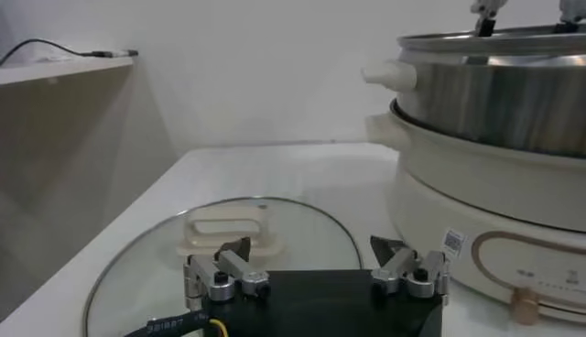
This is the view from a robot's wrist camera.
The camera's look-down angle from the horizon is 23°.
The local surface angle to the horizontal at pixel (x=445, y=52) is 87°.
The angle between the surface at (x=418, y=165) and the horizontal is 82°.
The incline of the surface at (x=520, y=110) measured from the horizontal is 88°.
